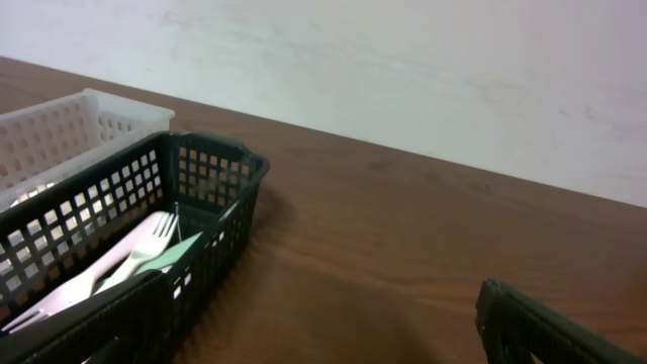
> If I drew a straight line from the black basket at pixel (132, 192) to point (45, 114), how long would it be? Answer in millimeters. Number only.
128
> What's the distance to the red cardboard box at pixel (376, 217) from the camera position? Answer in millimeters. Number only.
Can't see any red cardboard box.
